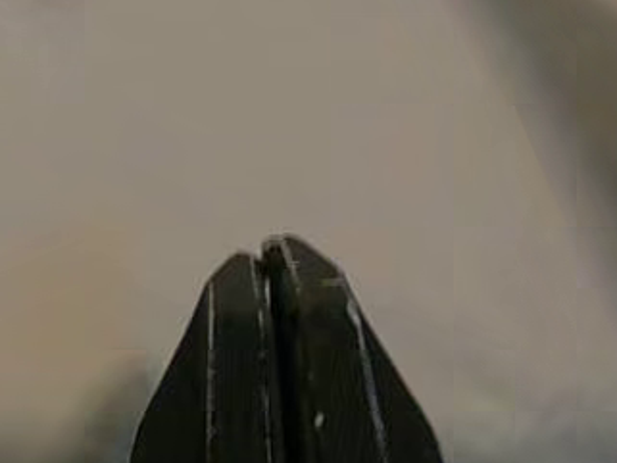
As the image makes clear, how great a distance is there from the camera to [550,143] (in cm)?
25.7

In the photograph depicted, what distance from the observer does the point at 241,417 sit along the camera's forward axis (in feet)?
0.248

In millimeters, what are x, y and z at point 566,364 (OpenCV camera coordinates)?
(66, 34, 216)

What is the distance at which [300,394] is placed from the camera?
0.077 metres

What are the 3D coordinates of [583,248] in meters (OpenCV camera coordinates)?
(0.077, 0.005, 0.235)

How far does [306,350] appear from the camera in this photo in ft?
0.261

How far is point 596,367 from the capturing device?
0.218m

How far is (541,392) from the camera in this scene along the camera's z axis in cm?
21.1

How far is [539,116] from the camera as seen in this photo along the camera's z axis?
26.4cm

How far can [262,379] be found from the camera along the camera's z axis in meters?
0.080

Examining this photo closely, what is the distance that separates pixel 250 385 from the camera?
7.9 cm
